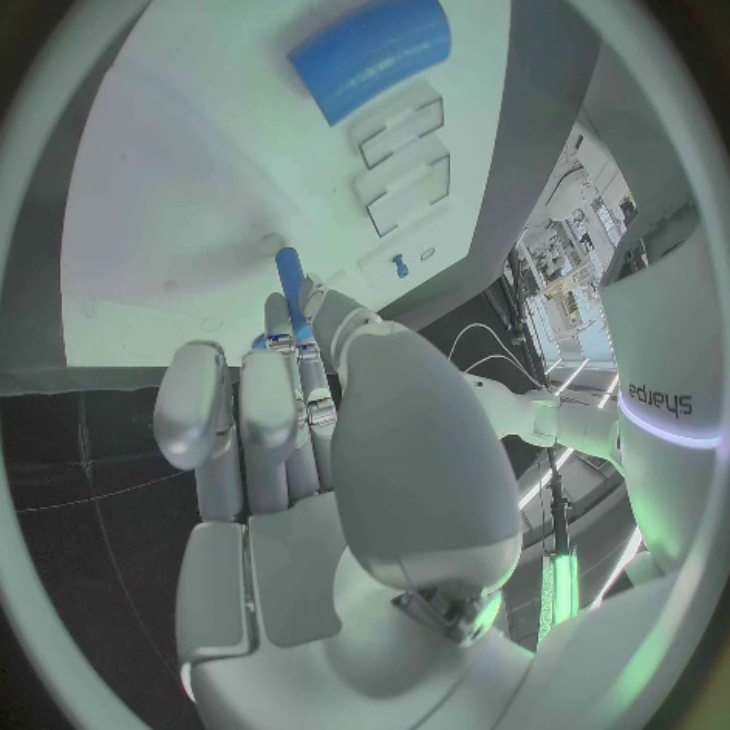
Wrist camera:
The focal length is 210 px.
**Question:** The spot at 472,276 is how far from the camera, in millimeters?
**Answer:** Depth: 455 mm.

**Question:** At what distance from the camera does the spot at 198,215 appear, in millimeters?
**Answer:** 88 mm, roughly.

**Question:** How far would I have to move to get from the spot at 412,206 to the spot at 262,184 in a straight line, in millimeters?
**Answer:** About 110 mm, straight-line.

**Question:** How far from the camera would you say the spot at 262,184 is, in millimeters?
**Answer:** Approximately 97 mm.

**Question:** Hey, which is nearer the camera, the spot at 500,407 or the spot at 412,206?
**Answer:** The spot at 412,206 is nearer.

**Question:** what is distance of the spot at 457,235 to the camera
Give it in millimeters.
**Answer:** It's 251 mm away.

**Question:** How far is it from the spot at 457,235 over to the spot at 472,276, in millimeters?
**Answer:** Just about 247 mm.

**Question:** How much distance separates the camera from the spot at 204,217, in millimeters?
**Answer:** It's 92 mm away.

